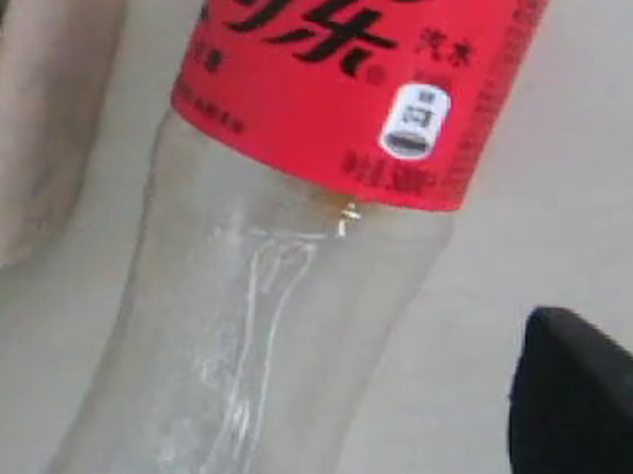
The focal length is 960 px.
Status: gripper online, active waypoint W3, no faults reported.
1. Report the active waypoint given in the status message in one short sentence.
The active waypoint is W3.
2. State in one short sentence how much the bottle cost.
I can't tell the bottle's price from the photo.
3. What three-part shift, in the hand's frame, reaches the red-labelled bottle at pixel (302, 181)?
1.2 cm right, 0.3 cm up, 5.4 cm forward.
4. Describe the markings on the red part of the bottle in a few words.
Black and dark Chinese characters
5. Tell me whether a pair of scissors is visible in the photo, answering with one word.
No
